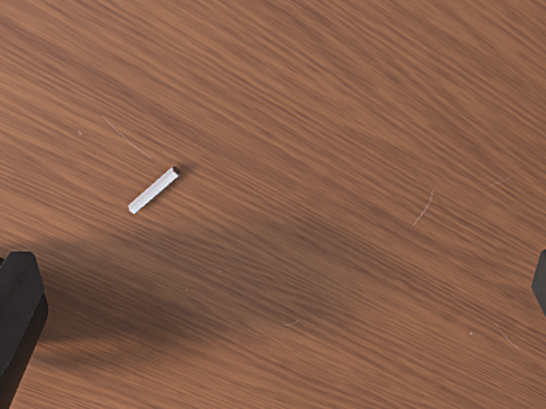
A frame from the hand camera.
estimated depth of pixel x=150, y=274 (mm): 321
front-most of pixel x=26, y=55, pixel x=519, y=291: pixel x=26, y=55
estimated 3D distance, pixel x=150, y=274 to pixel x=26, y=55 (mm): 123
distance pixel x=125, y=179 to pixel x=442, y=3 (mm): 155
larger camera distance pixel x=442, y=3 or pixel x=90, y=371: pixel x=90, y=371
